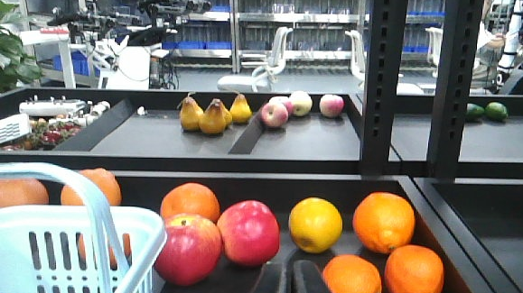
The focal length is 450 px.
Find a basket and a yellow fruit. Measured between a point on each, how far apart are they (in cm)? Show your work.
Basket: at (91, 215), depth ≈ 31.8 cm
Yellow fruit: at (315, 224), depth ≈ 67.8 cm
Gap across the image ≈ 18.0 cm
Depth gap = 67.8 - 31.8 = 36.0 cm
Total distance = √(gap across the image² + depth gap²) = √(18.0² + 36.0²) = 40.2 cm
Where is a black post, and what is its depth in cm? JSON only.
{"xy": [381, 72], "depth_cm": 78.0}
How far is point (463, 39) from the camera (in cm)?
75.6
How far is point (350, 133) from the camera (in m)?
1.33
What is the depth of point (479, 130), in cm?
140.0
